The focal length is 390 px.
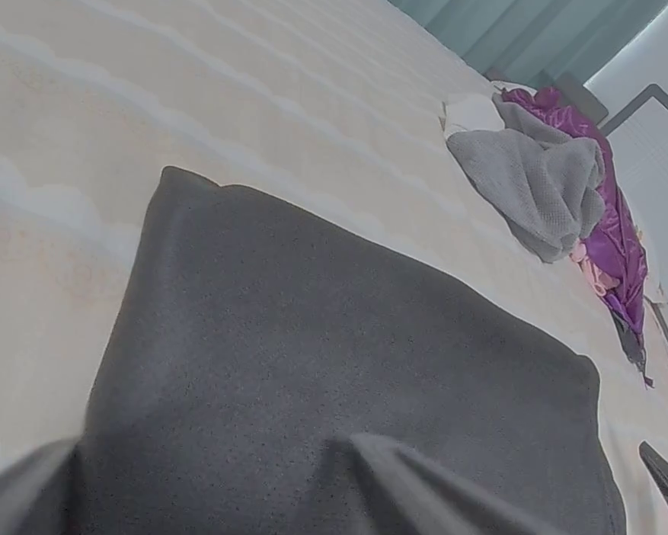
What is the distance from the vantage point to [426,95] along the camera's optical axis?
0.494 metres

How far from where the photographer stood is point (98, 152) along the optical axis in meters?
0.128

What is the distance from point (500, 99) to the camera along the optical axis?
1.818 feet

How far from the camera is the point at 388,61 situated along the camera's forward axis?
489 mm

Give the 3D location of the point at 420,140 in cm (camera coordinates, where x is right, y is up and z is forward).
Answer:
(8.4, 11.7, 36.9)

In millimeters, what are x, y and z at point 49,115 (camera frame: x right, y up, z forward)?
(-107, 60, 119)

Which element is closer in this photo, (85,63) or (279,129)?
(85,63)

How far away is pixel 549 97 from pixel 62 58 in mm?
591

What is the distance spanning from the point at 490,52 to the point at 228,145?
1695 millimetres

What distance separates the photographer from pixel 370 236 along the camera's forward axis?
0.718 feet

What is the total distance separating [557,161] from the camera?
0.403m

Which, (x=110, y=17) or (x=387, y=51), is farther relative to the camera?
(x=387, y=51)

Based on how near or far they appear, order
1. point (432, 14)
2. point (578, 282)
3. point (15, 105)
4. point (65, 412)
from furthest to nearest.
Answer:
point (432, 14)
point (578, 282)
point (15, 105)
point (65, 412)

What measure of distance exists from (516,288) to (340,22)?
0.387 meters

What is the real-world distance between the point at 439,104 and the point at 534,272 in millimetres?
257

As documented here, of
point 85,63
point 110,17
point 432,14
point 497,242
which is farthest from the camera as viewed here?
point 432,14

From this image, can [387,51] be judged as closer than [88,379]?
No

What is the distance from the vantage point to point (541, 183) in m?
0.398

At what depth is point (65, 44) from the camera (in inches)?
5.65

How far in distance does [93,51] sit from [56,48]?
19mm

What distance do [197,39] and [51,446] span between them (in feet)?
0.793

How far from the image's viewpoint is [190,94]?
0.184 meters

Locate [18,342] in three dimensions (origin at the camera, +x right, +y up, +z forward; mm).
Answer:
(-80, -21, 80)
